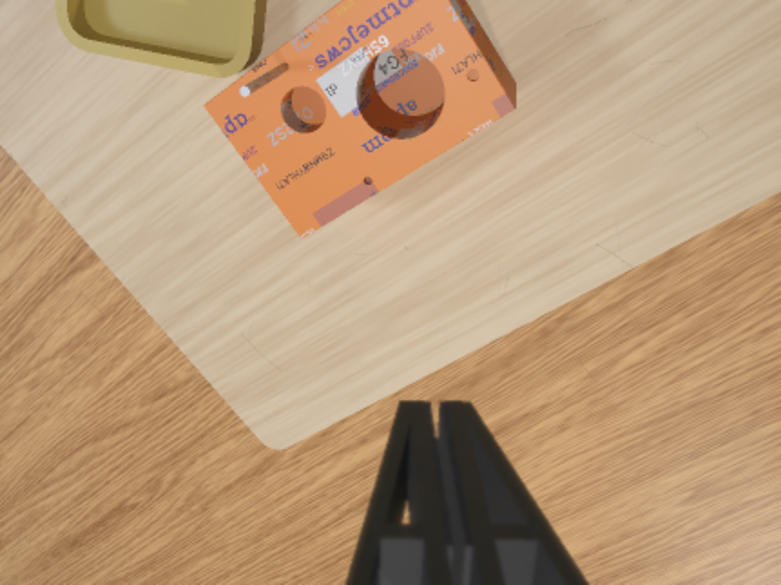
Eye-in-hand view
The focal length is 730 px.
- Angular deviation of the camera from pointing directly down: 28°
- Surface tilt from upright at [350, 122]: 89°
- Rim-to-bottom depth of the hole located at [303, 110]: 2 cm
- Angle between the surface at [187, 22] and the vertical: 90°
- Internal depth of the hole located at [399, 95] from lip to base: 5 cm
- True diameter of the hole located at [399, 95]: 4 cm
